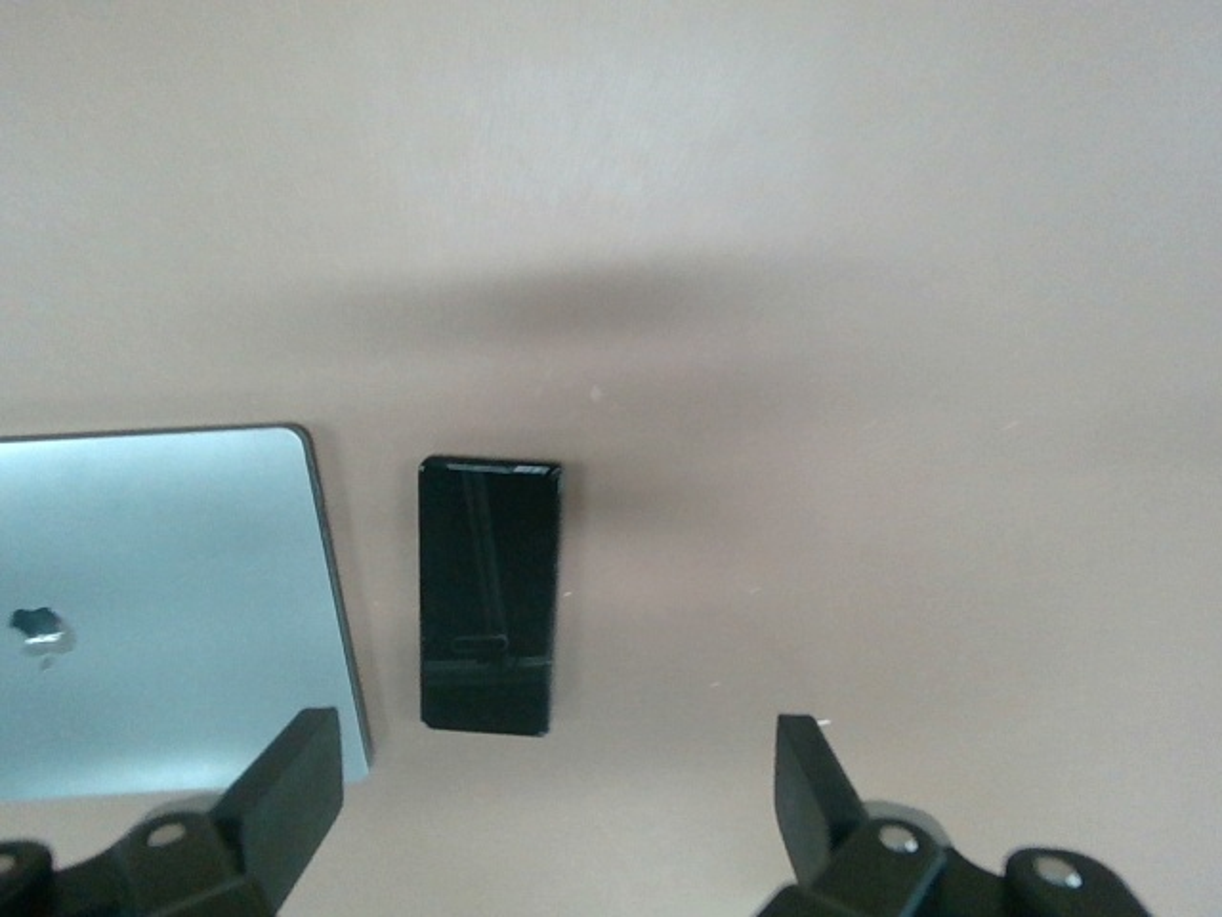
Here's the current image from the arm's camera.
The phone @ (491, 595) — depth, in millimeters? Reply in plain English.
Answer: In this image, the depth of the phone @ (491, 595) is roughly 386 millimeters.
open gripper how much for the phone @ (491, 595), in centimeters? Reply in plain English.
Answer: A grasp on the phone @ (491, 595) requires a jaw opening of about 7.1 centimeters.
